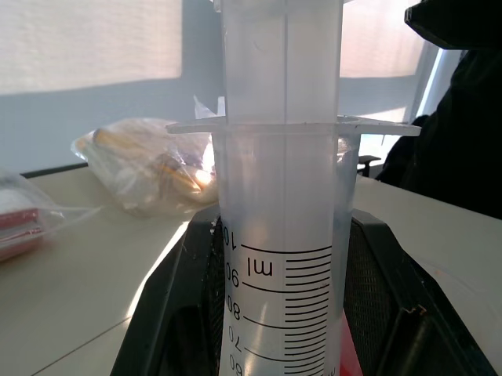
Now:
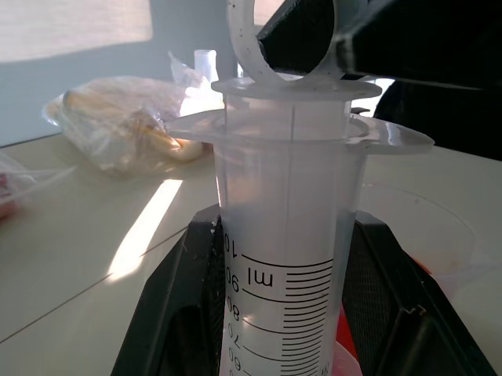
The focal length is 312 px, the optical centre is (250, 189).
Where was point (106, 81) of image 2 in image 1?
[134, 122]
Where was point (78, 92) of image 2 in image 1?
[107, 130]
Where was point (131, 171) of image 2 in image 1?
[153, 210]
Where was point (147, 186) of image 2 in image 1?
[168, 227]
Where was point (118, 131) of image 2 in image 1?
[143, 171]
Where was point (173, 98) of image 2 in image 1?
[196, 142]
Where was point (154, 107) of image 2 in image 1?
[179, 150]
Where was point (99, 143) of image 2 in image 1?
[125, 183]
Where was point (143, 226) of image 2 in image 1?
hidden
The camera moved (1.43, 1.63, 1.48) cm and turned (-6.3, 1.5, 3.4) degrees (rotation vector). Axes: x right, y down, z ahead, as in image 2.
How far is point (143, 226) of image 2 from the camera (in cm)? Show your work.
In image 1: hidden, so can't triangulate
Estimated depth ≈ 35.3 cm
